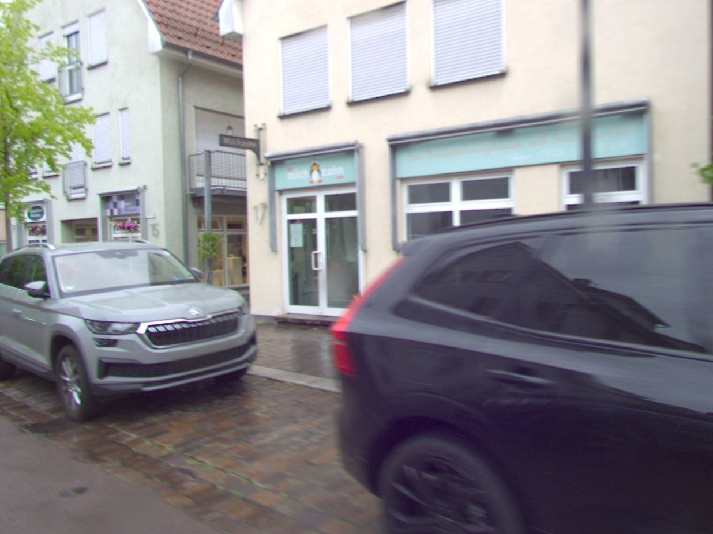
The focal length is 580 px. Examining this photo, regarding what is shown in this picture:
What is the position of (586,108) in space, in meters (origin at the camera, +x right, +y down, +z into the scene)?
(1.84, -1.23, 4.47)

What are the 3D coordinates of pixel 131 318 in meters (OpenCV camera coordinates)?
(-1.99, 0.44, 5.25)

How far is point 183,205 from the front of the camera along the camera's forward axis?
14928 millimetres

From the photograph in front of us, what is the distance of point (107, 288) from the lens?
20.1 ft

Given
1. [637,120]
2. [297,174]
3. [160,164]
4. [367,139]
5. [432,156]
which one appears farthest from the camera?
[160,164]

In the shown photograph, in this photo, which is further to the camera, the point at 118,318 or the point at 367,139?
the point at 367,139

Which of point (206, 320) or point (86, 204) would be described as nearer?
point (206, 320)

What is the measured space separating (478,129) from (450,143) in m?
0.57

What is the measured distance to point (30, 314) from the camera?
6.14 metres

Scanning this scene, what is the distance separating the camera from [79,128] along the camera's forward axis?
40.2 feet

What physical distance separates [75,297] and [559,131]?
6136mm

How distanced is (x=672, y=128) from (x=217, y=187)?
10.6m

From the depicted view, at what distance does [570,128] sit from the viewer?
754 centimetres

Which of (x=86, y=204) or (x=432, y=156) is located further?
(x=86, y=204)

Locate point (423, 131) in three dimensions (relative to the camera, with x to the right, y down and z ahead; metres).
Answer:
(1.03, -2.01, 8.69)

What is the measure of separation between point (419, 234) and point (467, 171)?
5795 mm

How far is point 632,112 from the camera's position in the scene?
23.3ft

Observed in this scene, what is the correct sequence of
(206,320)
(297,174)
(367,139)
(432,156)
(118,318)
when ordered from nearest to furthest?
1. (118,318)
2. (206,320)
3. (432,156)
4. (367,139)
5. (297,174)

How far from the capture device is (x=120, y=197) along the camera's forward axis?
15.7 m

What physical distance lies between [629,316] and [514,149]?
6.05m

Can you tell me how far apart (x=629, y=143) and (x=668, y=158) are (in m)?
0.51

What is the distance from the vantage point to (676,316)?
1948mm

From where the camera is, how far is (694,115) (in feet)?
21.9
